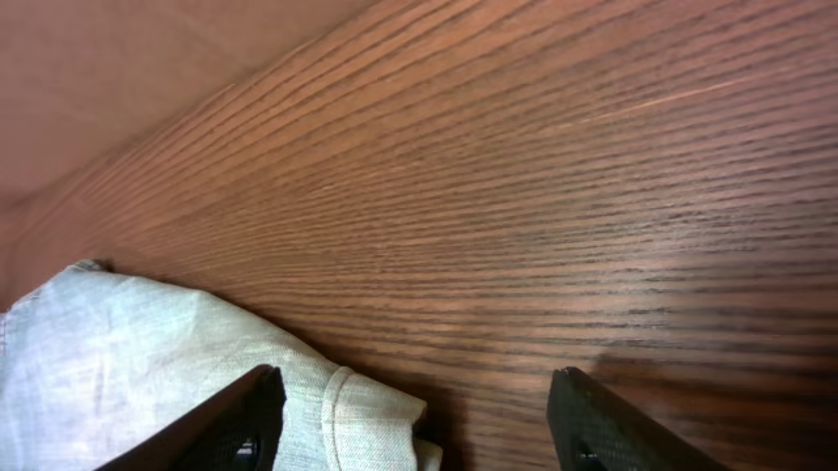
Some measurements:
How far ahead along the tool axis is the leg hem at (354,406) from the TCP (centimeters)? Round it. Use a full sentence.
Counting only the direction the gripper points, the leg hem at (354,406) is ahead of the jaw tips by 3 cm.
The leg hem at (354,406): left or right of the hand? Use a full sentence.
For alignment with the leg hem at (354,406), the direction of travel is left.
